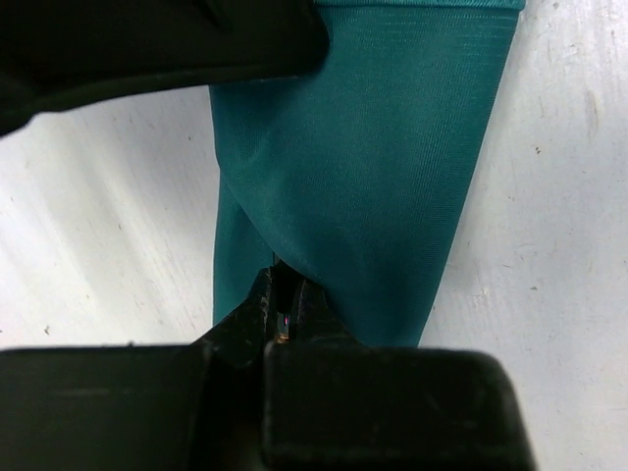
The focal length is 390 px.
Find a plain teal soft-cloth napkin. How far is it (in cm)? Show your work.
Position in the image: (347, 159)
Edges: (215, 139), (471, 176)
Size in pixels = √((471 - 215)² + (176 - 139)²) = 259 px
Physical size ≈ 8.6 cm
Depth = focal length × physical size / size in pixels = 390 × 8.6 / 259 = 12.9 cm
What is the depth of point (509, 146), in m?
0.115
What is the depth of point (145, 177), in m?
0.176
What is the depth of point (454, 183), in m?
0.119
